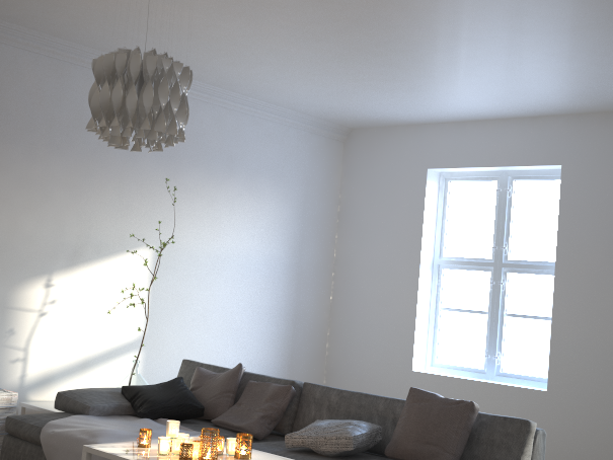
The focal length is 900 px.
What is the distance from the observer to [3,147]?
5.66 metres

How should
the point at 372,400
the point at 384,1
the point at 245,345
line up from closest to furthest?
the point at 384,1
the point at 372,400
the point at 245,345

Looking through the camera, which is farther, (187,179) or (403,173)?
(403,173)

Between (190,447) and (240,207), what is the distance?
11.9 feet

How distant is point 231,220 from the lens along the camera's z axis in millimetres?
7216

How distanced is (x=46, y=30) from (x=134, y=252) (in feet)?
5.23

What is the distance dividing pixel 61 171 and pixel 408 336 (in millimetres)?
3264

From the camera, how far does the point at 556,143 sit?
6.94 meters

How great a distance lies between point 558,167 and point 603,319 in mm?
1237

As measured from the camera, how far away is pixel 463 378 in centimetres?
725

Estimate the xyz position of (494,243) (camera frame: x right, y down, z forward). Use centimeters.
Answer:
(155, 11, 744)

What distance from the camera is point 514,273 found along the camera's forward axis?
7.33 m

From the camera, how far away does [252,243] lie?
7412 mm

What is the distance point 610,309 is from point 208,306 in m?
3.00

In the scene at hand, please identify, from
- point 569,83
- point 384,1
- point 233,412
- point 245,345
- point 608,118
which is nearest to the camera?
point 384,1

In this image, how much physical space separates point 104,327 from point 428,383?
108 inches

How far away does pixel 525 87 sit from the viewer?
6.16 meters

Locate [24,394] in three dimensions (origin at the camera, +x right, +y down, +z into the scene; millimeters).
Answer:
(-1835, 1072, 5815)

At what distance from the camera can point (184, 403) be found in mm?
5352

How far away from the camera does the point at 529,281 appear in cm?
725

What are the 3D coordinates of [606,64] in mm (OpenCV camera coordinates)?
(1798, -995, 5433)

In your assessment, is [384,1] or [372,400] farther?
[372,400]
